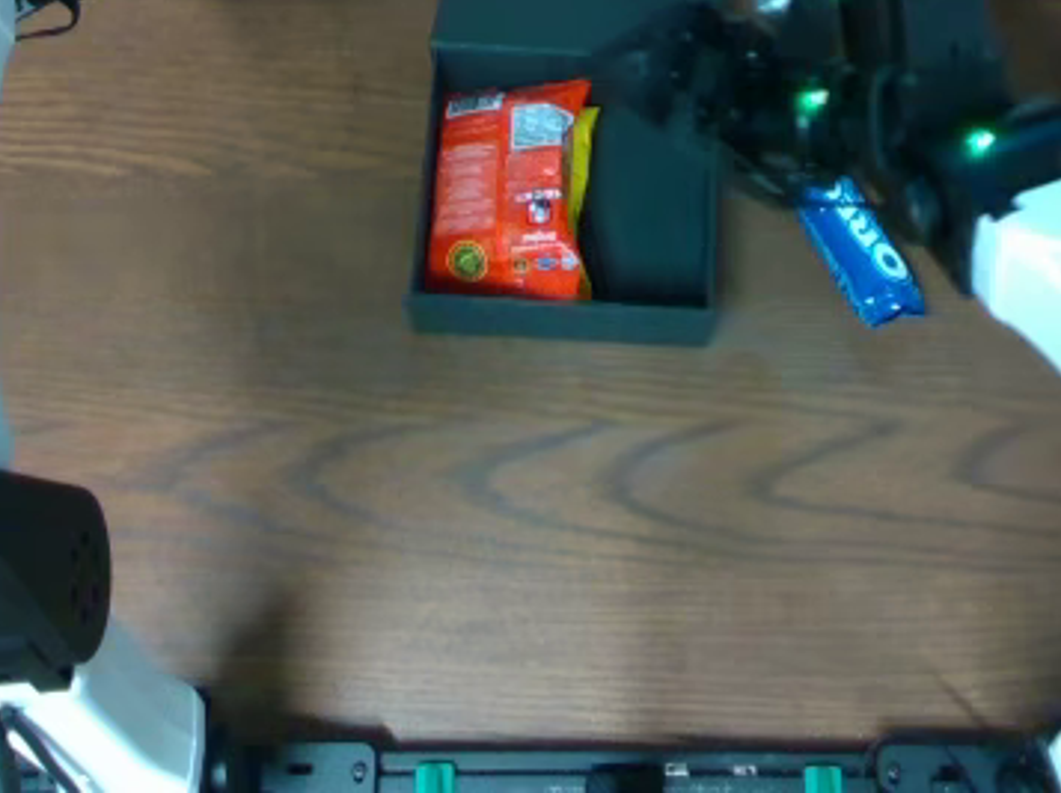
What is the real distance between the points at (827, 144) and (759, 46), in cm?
6.4
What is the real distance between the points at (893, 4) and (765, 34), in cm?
10.2
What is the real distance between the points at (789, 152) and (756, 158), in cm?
2.3
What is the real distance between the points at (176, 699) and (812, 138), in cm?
41.5
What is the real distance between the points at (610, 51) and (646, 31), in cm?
2.8
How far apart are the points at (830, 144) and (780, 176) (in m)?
0.061
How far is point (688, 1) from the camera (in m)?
0.679
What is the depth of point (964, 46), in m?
0.596
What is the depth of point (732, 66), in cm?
67.4
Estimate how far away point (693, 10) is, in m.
0.674
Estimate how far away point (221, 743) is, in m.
0.701
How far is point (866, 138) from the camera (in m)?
0.647
